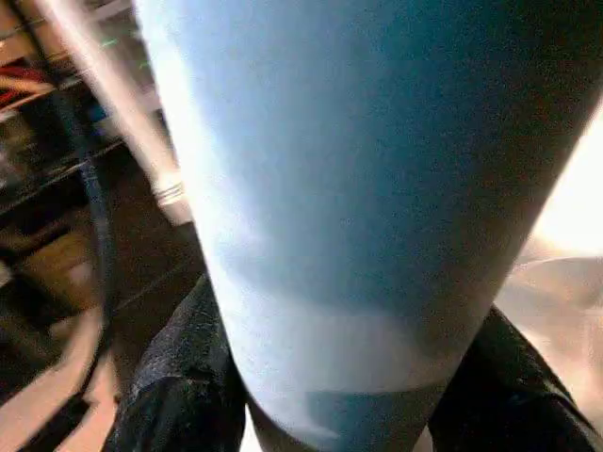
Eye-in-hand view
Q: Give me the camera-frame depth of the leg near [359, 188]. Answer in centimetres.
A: The depth is 4.1 cm.
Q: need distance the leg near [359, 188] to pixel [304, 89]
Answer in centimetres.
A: approx 1.2 cm
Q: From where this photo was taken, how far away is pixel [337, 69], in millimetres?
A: Around 35 mm.
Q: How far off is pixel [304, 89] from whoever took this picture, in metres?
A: Somewhere near 0.036 m.
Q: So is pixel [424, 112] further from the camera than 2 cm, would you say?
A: yep
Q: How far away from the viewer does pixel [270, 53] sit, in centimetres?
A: Maybe 3.5 cm.
